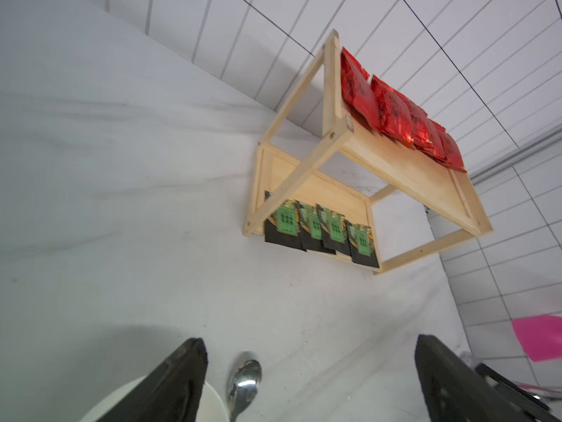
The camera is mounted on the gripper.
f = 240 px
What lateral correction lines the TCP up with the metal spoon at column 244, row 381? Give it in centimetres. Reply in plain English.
About 6.8 cm to the left, I think.
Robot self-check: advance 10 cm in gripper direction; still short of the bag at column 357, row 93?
Yes.
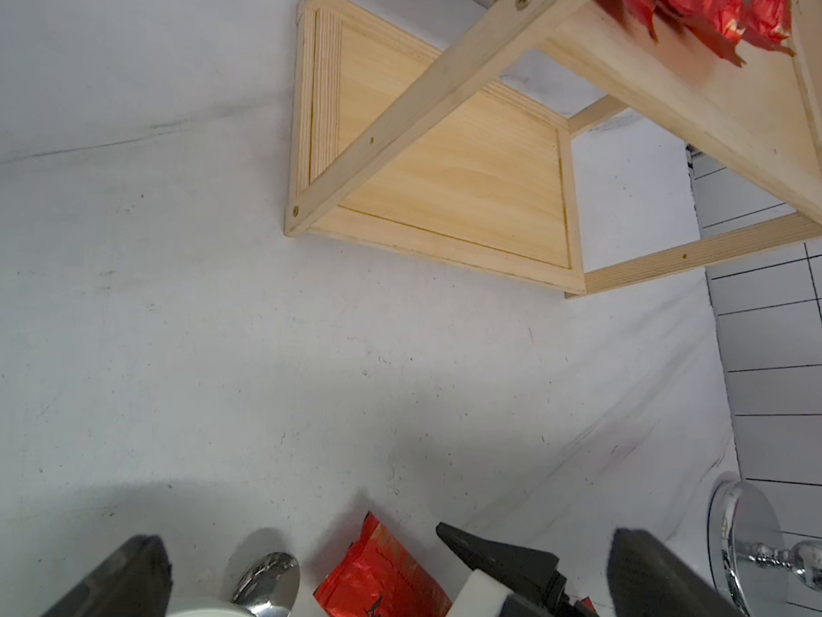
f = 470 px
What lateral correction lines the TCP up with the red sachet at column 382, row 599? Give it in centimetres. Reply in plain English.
About 0.4 cm to the right, I think.
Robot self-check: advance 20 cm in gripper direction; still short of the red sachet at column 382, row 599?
No.
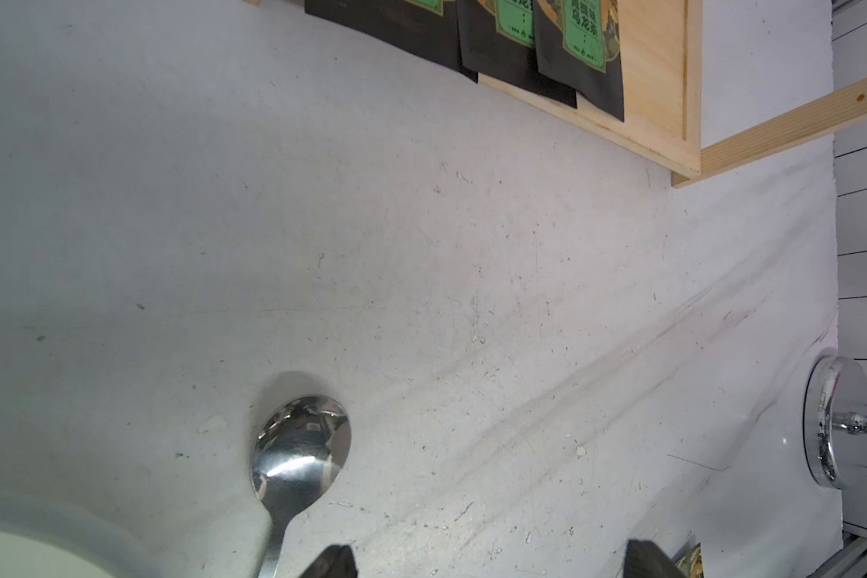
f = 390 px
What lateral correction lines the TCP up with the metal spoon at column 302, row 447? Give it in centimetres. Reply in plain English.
About 6.9 cm to the left, I think.
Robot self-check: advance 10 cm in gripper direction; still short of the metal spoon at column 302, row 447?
No.
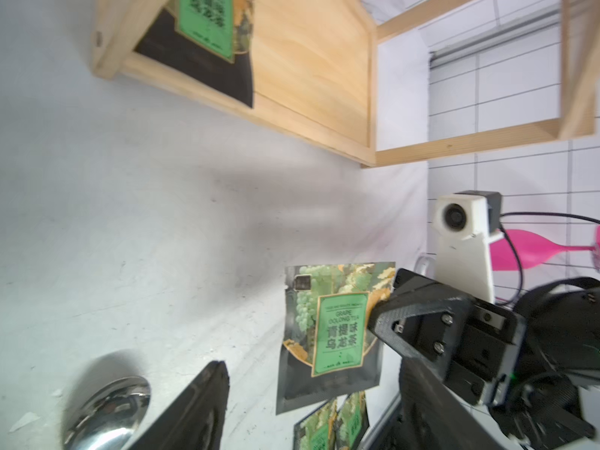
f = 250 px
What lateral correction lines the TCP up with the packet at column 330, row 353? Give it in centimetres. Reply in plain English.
About 1.4 cm to the right, I think.
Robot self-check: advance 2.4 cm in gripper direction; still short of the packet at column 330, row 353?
Yes.
